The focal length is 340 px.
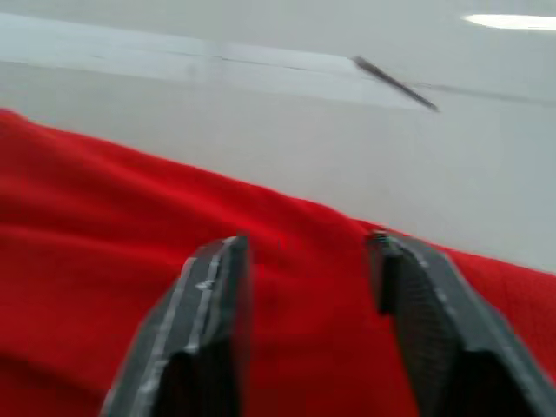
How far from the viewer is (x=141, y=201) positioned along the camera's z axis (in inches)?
4.70

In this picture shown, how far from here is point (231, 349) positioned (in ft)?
0.201

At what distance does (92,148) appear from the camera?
0.128 metres

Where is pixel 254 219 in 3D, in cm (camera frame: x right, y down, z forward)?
(-0.8, 0.5, 12.2)

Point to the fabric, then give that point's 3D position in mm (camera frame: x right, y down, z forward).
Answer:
(287, 261), at (3, 19, 117)

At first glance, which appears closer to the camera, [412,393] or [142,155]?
[412,393]

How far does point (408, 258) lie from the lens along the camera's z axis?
0.251ft

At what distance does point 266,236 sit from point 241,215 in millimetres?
12

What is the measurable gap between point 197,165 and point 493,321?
0.100 meters

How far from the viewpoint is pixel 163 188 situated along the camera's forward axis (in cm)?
12.5

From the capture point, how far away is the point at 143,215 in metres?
0.117

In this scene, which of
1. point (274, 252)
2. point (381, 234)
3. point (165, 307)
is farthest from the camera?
point (274, 252)

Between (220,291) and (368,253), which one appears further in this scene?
(368,253)

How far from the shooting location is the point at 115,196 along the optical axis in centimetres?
11.9

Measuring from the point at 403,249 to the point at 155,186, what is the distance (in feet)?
0.291

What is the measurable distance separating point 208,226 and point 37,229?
0.056 metres

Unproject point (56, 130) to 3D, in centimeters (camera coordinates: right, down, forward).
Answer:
(-8.4, -2.9, 12.7)

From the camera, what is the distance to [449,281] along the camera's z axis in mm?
68
